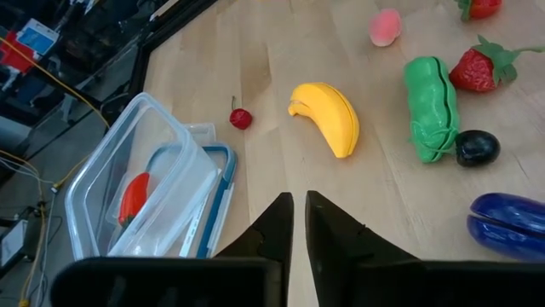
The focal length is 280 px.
[INFO] the banana at x=318, y=102 left or right of hand: right
[INFO] gripper lateral delta to the strawberry at x=485, y=68 (cm; positive means right): +13
[INFO] fingertips to the banana at x=318, y=102 along approach axis (cm): 15
[INFO] the green pod at x=430, y=89 in-plane TCP correction (cm; count right and down as positive): +10, -3
[INFO] end effector to the red pepper at x=134, y=196 axial (cm): 21
[INFO] TCP advance needed to reach the strawberry at x=485, y=68 (cm): 10
